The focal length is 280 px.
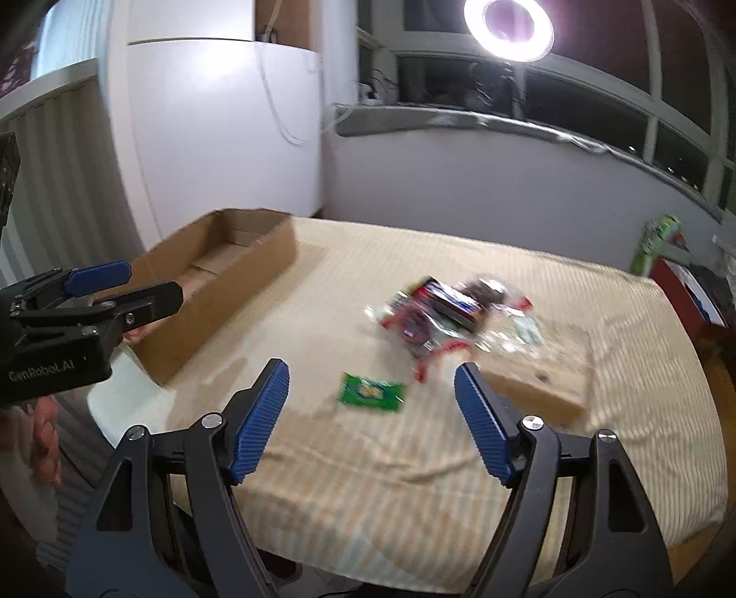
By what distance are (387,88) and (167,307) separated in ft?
5.00

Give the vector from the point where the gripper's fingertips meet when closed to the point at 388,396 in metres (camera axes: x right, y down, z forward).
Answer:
(0.014, 0.045, 0.078)

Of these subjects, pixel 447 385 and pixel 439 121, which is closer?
pixel 447 385

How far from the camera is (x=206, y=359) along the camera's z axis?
23.7cm

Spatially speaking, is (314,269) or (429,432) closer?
(429,432)

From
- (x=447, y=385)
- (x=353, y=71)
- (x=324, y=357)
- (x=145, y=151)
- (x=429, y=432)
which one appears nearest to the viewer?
(x=429, y=432)

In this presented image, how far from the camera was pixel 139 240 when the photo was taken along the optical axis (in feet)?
1.04

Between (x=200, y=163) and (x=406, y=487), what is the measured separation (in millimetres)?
536

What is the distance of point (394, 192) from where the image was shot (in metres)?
0.83

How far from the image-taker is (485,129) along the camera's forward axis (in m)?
0.63

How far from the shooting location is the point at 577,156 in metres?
0.57

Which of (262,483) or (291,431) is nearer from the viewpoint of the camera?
(262,483)

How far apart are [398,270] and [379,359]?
0.14 meters

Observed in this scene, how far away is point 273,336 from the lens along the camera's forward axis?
0.865 feet

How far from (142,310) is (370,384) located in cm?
16.9

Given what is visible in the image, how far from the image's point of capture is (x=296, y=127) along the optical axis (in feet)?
2.10

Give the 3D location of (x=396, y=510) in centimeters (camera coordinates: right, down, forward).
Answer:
(1.7, 13.6, 13.7)

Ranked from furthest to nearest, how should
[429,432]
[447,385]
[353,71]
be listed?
[353,71] > [447,385] > [429,432]

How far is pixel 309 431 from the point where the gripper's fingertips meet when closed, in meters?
0.10

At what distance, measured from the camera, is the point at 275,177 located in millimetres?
625

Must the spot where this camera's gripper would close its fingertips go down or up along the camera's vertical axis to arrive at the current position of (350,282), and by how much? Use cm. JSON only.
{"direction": "up", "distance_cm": 4.7}

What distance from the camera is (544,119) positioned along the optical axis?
3.462 ft

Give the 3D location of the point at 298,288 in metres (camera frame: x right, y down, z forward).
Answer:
(-0.083, -0.004, 0.325)

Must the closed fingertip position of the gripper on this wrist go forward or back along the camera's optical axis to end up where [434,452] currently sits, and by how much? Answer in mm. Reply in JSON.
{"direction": "forward", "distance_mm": 40}

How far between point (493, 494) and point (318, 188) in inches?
34.25

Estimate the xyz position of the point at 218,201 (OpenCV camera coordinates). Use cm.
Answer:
(-28.9, -17.1, 46.9)

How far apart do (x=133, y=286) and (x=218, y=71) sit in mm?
405
